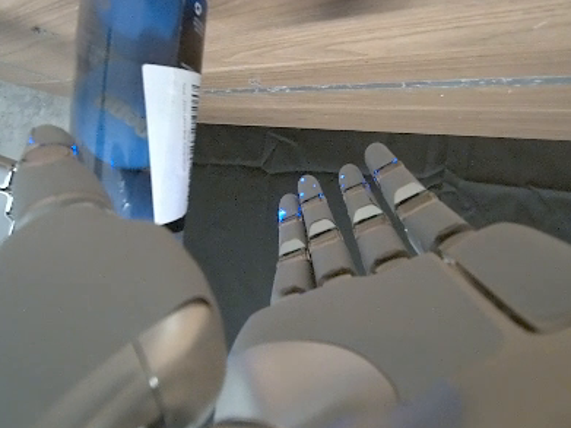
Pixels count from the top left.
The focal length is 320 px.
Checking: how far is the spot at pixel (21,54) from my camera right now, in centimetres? I'd estimate 45.7 centimetres.
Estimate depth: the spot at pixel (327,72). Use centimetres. 33.9 centimetres from the camera.
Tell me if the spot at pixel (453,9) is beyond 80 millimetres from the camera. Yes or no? yes
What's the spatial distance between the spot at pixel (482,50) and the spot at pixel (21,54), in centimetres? Approximately 57.0 centimetres.
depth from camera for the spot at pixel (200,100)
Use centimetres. I'd estimate 57.4 centimetres.
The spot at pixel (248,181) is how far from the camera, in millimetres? Looks like 796 millimetres.
